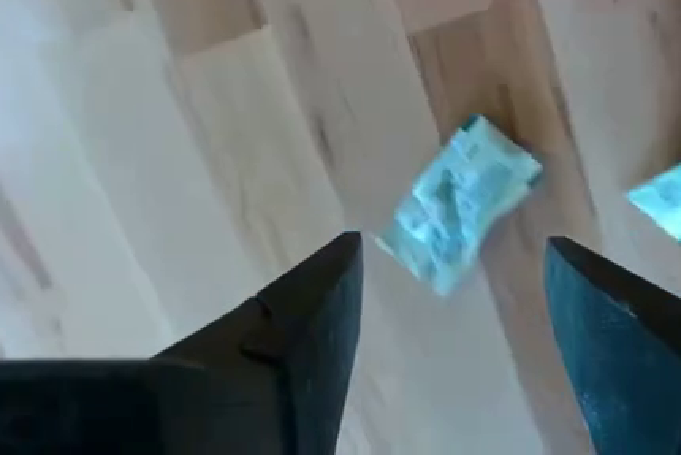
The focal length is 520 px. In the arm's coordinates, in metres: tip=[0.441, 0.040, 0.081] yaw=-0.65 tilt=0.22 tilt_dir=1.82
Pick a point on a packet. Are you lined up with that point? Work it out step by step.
Packet: pixel (480, 176)
Going straight down, the gripper lands at: (481, 188)
Offset right in the picture ≈ 0.000 m
Offset up in the picture ≈ 0.004 m
Picture right, in the arm's axes = (cos(yaw), sin(yaw)) = (cos(-0.65), sin(-0.65)) = (0.796, -0.605)
Picture up, in the arm's axes = (-sin(yaw), cos(yaw)) = (0.605, 0.796)
Move = offset right · picture right + offset up · picture up = 0.000 · (0.796, -0.605) + 0.004 · (0.605, 0.796) = (0.002, 0.003) m
New position = tip + move = (0.441, 0.040) + (0.002, 0.003) = (0.443, 0.043) m
Length of the move = √(0.002² + 0.003²) = 0.004 m
Lined up (within 0.02 m)? 0.004 < 0.02, so yes
